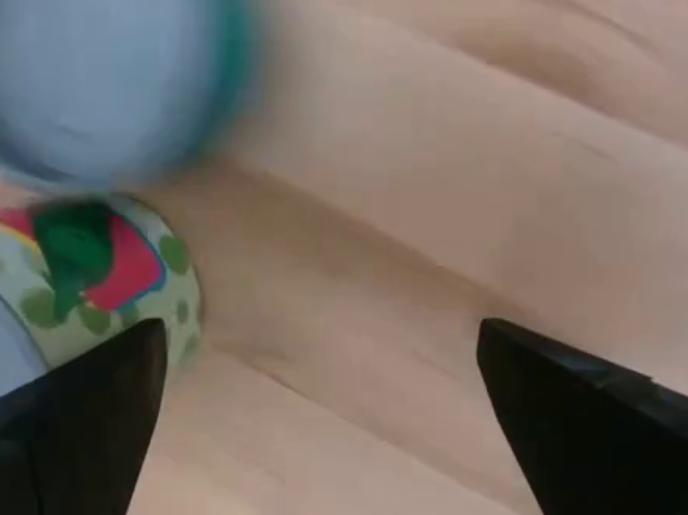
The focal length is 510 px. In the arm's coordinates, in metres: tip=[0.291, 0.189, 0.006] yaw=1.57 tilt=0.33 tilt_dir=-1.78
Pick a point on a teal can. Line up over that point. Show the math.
Teal can: at (82, 66)
Where the gripper would land: (350, 303)
Offset right in the picture: about -0.050 m
Offset up in the picture: about 0.055 m
Picture right, in the arm's axes = (cos(yaw), sin(yaw)) = (cos(1.57), sin(1.57)) = (0.001, 1.000)
Picture up, in the arm's axes = (-sin(yaw), cos(yaw)) = (-1.000, 0.001)
Move = offset right * picture right + offset up * picture up = -0.050 * (0.001, 1.000) + 0.055 * (-1.000, 0.001) = (-0.055, -0.050) m
New position = tip + move = (0.291, 0.189) + (-0.055, -0.050) = (0.236, 0.139) m
Length of the move = sqrt((-0.055)^2 + (-0.050)^2) = 0.074 m
Lined up before the move (within 0.02 m)? 0.074 >= 0.02, so no
